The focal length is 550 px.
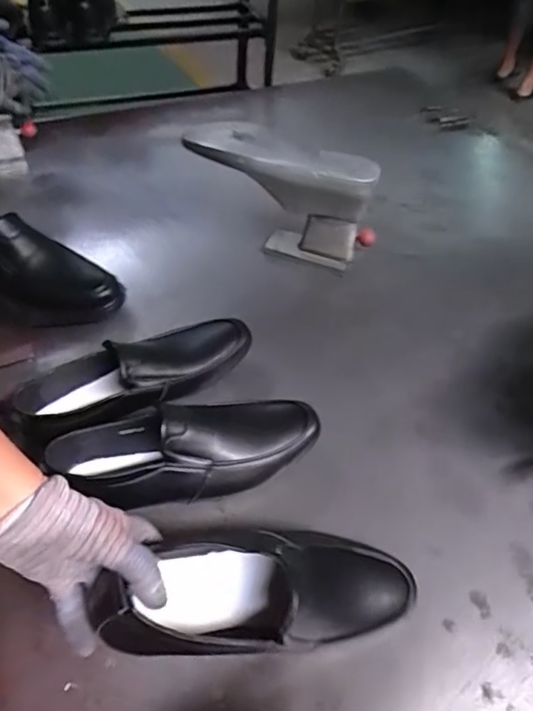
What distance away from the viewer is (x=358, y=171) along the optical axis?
764 mm

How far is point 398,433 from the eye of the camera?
671 millimetres

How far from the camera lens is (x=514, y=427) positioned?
708mm

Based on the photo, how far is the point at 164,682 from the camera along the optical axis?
0.498m

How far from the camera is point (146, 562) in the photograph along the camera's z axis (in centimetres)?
38.5

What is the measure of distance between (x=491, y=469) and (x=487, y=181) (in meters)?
0.609

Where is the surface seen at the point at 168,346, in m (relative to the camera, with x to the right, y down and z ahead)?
(-0.122, -0.012, 0.688)

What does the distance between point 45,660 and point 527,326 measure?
2.504ft

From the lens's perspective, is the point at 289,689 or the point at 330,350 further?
the point at 330,350

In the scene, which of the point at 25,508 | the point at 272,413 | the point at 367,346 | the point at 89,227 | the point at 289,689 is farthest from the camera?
the point at 89,227

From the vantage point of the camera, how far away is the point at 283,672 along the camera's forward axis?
508mm

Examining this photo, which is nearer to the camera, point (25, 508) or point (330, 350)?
point (25, 508)

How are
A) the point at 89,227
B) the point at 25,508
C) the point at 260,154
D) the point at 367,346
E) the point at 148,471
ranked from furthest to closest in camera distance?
the point at 89,227 → the point at 367,346 → the point at 260,154 → the point at 148,471 → the point at 25,508

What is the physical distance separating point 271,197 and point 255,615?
60.4 centimetres

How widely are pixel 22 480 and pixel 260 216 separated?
0.656 meters

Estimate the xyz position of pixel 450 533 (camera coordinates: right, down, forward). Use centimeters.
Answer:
(20.1, 19.4, 60.3)

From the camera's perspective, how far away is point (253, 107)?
1.307 m

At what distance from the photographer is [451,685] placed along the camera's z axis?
510mm

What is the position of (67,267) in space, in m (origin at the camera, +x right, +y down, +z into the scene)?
(-0.282, -0.125, 0.783)

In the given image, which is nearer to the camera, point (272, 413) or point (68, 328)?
point (272, 413)

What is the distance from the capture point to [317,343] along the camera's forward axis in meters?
0.884

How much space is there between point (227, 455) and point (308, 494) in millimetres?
104

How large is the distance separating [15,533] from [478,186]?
38.09 inches
